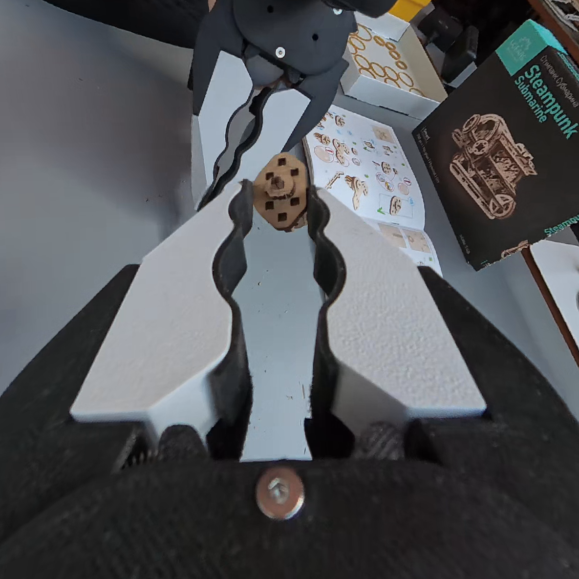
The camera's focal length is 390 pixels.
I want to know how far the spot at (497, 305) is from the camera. Approximately 43.2 cm
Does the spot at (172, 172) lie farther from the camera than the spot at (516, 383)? Yes
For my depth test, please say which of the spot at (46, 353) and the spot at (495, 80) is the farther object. The spot at (495, 80)
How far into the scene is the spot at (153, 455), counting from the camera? Approximately 7.1 cm
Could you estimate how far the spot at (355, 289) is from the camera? Approximately 8.9 cm
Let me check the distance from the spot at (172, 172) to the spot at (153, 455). Approximately 25.9 cm
